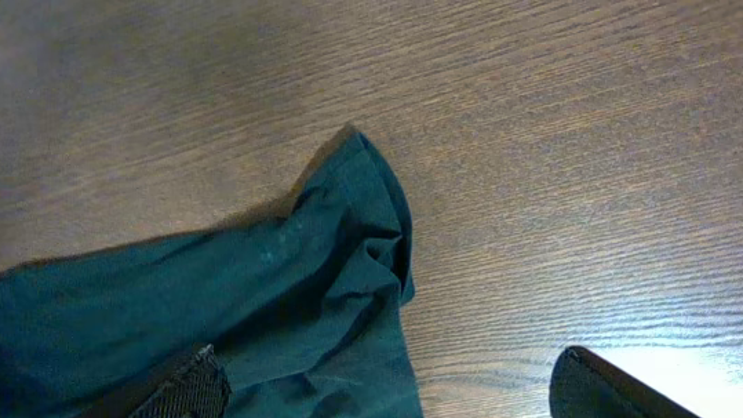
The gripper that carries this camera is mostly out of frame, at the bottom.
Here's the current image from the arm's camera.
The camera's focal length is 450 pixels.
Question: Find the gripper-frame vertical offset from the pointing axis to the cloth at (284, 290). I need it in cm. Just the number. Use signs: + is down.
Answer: 6.5

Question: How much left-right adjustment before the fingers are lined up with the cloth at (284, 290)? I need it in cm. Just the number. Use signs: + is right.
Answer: -6.2

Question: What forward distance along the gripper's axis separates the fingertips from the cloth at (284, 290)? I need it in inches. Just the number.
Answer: 6.4

